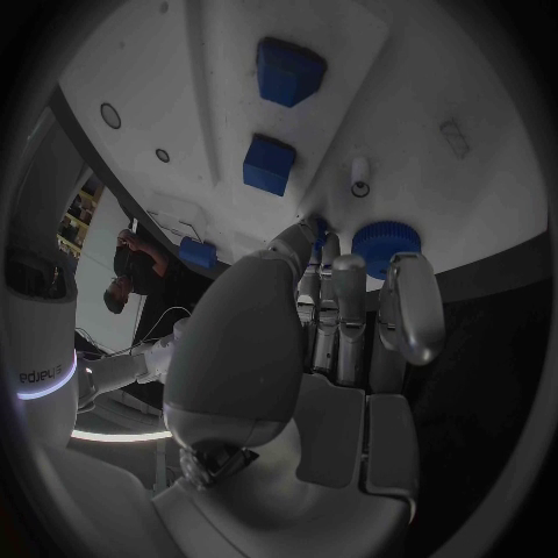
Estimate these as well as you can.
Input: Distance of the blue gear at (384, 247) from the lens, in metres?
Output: 0.095 m
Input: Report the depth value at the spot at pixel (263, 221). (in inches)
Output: 5.4 in
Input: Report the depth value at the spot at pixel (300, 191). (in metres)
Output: 0.088 m
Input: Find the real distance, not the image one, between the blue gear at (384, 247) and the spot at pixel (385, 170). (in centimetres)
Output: 4.6 cm
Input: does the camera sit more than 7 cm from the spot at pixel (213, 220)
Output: yes
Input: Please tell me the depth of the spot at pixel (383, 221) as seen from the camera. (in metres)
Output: 0.092 m
